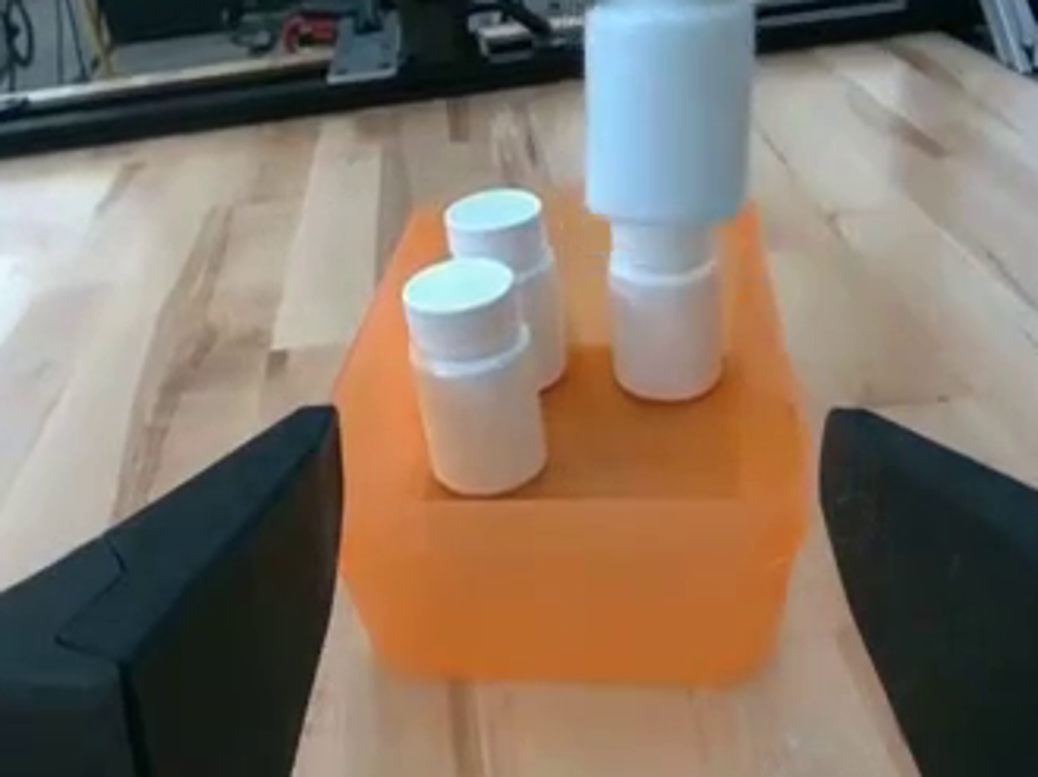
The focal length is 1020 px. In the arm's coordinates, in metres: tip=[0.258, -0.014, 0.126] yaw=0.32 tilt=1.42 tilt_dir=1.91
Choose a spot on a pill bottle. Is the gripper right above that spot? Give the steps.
Pill bottle: pixel (671, 99)
Where the gripper would land: below the image
Gap right in the image ≈ 0.027 m
Gap up in the image ≈ 0.127 m
Image right, in the arm's axes = (cos(yaw), sin(yaw)) = (cos(0.32), sin(0.32)) = (0.949, 0.315)
Image up, in the arm's axes = (-sin(yaw), cos(yaw)) = (-0.315, 0.949)
Move = gap right × image right + gap up × image up = 0.027 × (0.949, 0.315) + 0.127 × (-0.315, 0.949) = (-0.014, 0.129) m
Goal = tip + move = (0.258, -0.014) + (-0.014, 0.129) = (0.244, 0.115) m
Distance to move = √((-0.014)² + 0.129²) = 0.130 m
Lined up (within 0.02 m)? 0.130 ≥ 0.02, so no
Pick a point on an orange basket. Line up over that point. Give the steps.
Orange basket: pixel (577, 523)
Where the gripper would land: below the image
Gap right in the image ≈ -0.002 m
Gap up in the image ≈ 0.096 m
Image right, in the arm's axes = (cos(yaw), sin(yaw)) = (cos(0.32), sin(0.32)) = (0.949, 0.315)
Image up, in the arm's axes = (-sin(yaw), cos(yaw)) = (-0.315, 0.949)
Move = gap right × image right + gap up × image up = -0.002 × (0.949, 0.315) + 0.096 × (-0.315, 0.949) = (-0.032, 0.090) m
Goal = tip + move = (0.258, -0.014) + (-0.032, 0.090) = (0.226, 0.076) m
Distance to move = √((-0.032)² + 0.090²) = 0.096 m
Lined up before moving (within 0.02 m)? 0.096 ≥ 0.02, so no
